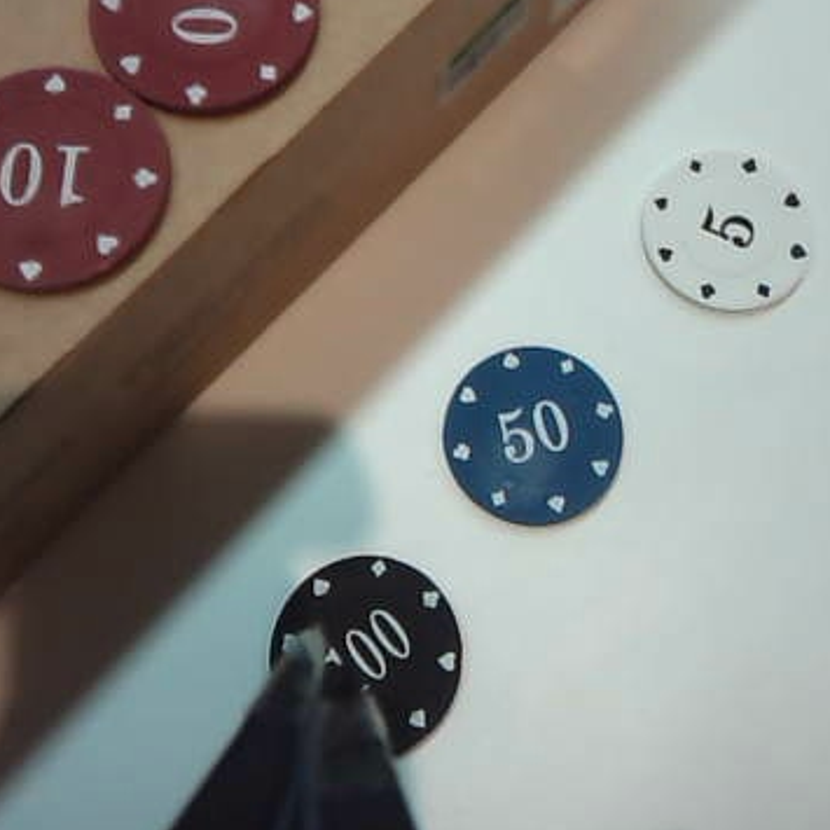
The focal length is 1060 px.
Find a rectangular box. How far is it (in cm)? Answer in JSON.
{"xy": [190, 314], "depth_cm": 19.3}
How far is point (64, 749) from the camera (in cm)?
21.0
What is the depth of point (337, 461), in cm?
22.6
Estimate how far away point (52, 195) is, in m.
0.170
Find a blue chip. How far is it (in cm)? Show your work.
Pixel: (536, 436)
Edge pixels: (443, 437), (623, 437)
Span in pixels = 623 − 443 = 180 px
Physical span ≈ 3.9 cm
Distance = focal length × physical span ÷ span in pixels = 1060 × 3.9 ÷ 180 = 23.0 cm
